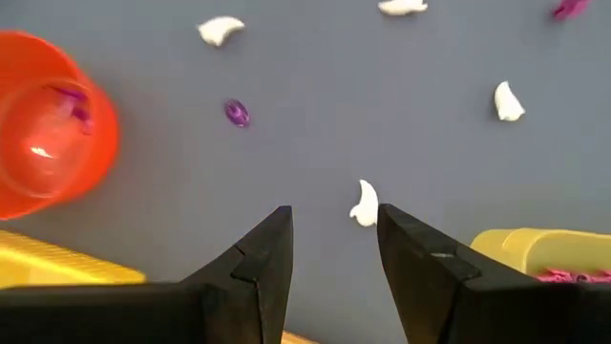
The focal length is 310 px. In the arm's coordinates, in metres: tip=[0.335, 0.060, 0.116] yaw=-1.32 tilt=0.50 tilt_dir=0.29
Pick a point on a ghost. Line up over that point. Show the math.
Ghost: pixel (364, 203)
Where the gripper would land: (322, 219)
Error right in the picture ≈ 0.029 m
Error up in the picture ≈ 0.011 m
Picture right, in the arm's axes = (cos(yaw), sin(yaw)) = (cos(-1.32), sin(-1.32)) = (0.248, -0.969)
Picture up, in the arm's axes = (-sin(yaw), cos(yaw)) = (0.969, 0.248)
Move = error right × picture right + error up × picture up = 0.029 × (0.248, -0.969) + 0.011 × (0.969, 0.248) = (0.018, -0.025) m
Target = tip + move = (0.335, 0.060) + (0.018, -0.025) = (0.353, 0.035) m
Length of the move = √(0.018² + (-0.025)²) = 0.031 m
Lined up to begin with (within 0.02 m)? 0.031 ≥ 0.02, so no
